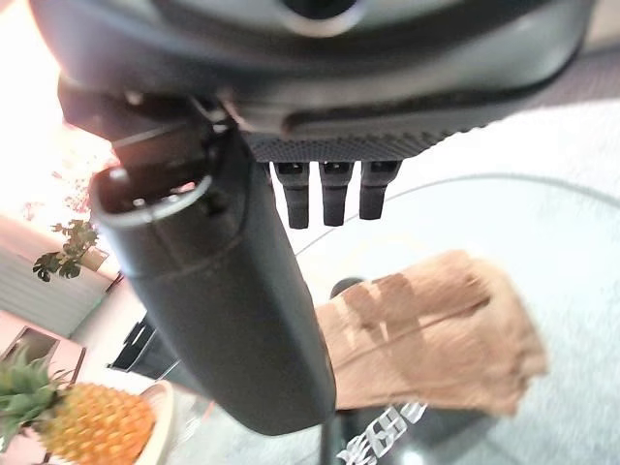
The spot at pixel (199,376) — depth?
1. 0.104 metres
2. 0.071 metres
2. 0.071 metres
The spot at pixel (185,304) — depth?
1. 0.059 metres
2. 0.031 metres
1. 0.059 metres
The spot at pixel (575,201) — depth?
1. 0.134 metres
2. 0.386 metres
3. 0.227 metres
3. 0.227 metres
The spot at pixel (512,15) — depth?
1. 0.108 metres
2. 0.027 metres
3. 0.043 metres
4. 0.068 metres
3. 0.043 metres
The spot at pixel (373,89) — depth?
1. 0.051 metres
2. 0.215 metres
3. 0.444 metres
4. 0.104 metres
1. 0.051 metres
